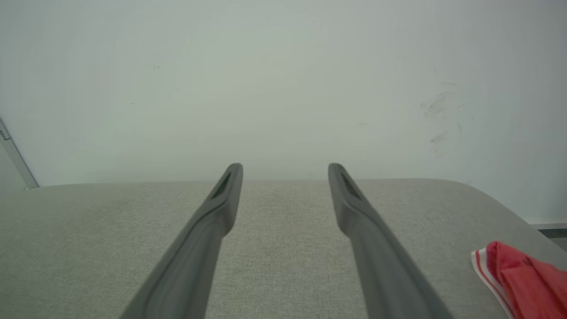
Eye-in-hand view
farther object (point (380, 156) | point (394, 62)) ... point (380, 156)
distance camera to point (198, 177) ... 68.7 centimetres
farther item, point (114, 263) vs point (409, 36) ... point (409, 36)
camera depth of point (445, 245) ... 26.7 centimetres
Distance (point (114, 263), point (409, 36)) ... 69.9 centimetres
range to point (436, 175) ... 61.9 centimetres
